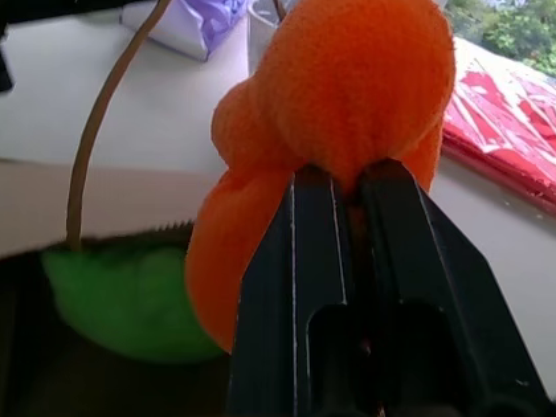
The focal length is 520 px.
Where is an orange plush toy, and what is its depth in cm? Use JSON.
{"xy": [351, 85], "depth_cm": 8.9}
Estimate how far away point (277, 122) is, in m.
0.10
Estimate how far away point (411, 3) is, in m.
0.10
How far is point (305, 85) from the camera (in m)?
0.09
